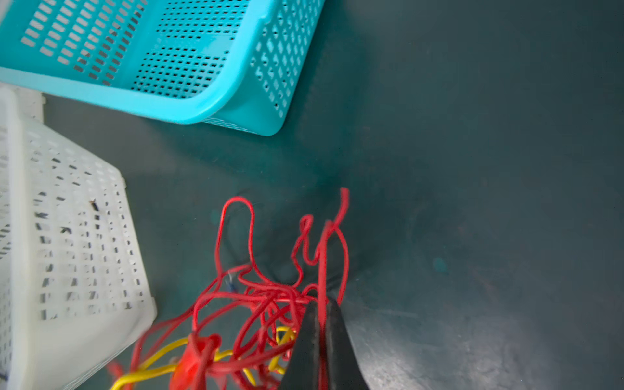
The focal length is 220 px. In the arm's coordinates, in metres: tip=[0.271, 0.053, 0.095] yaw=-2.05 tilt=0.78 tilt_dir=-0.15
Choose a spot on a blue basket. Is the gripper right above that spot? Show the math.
Blue basket: at (178, 61)
Spot straight below the gripper: (354, 287)
Error right in the image ≈ -0.235 m
Error up in the image ≈ 0.266 m
Image right, in the arm's axes = (cos(yaw), sin(yaw)) = (cos(-2.05), sin(-2.05)) = (-0.461, -0.887)
Image up, in the arm's axes = (-sin(yaw), cos(yaw)) = (0.887, -0.461)
Move = error right × image right + error up × image up = -0.235 × (-0.461, -0.887) + 0.266 × (0.887, -0.461) = (0.344, 0.086) m
Target = tip + move = (0.271, 0.053) + (0.344, 0.086) = (0.615, 0.139) m
Distance to move = √(0.344² + 0.086²) = 0.355 m
Lined up (within 0.02 m)? 0.355 ≥ 0.02, so no
